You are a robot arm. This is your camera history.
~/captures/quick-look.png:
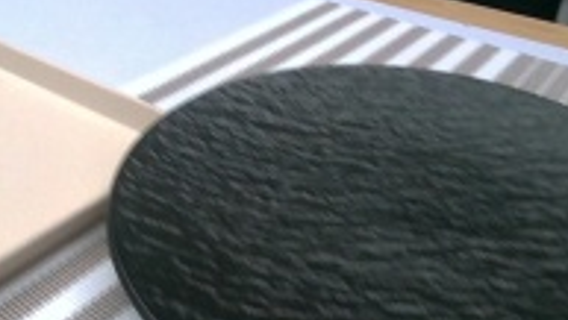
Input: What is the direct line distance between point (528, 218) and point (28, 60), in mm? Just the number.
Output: 253
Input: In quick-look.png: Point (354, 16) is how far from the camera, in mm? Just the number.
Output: 444
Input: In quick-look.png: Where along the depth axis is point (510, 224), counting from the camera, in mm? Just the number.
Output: 240
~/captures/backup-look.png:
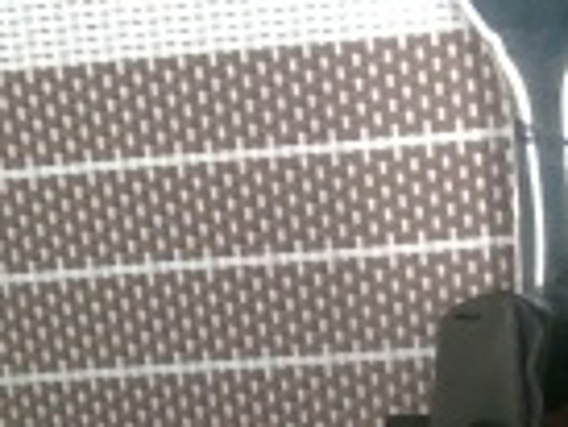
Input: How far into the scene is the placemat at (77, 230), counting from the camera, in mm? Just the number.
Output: 120
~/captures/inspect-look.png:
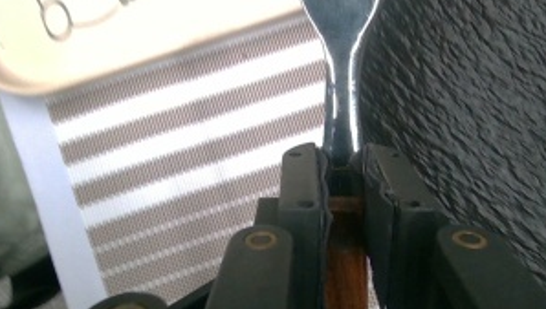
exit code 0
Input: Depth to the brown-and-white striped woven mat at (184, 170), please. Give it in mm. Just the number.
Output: 210
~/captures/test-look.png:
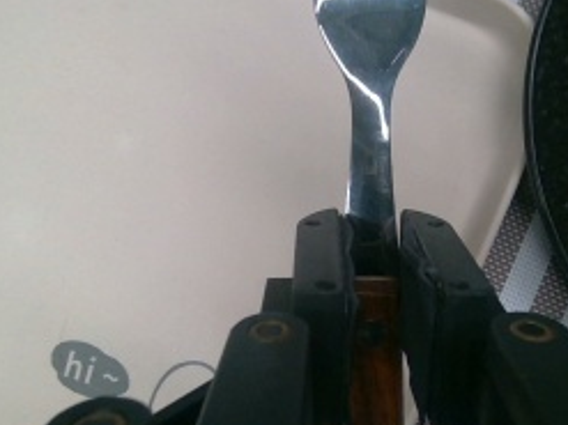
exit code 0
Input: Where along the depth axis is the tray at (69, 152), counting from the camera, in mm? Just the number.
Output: 203
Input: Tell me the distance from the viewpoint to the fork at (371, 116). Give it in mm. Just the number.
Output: 90
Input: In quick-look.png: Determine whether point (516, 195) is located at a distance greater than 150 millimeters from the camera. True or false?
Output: true
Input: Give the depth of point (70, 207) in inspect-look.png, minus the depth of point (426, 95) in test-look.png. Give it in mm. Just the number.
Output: 30
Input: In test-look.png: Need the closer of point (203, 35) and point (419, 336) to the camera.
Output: point (419, 336)
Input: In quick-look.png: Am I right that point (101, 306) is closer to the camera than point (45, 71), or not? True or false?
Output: true
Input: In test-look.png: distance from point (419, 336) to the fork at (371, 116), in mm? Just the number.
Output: 40
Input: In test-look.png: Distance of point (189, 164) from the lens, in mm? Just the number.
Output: 194
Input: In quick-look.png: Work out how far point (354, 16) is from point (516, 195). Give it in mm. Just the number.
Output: 225
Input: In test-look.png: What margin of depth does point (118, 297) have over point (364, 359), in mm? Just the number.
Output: 110
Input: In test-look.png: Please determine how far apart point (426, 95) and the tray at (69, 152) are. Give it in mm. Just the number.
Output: 139
